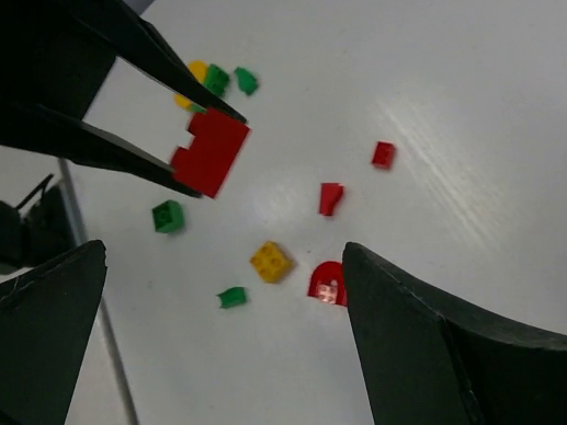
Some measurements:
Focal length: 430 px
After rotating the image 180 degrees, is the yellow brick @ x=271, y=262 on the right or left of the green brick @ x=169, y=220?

left

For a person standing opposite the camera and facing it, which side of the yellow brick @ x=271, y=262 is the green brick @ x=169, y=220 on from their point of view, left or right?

right

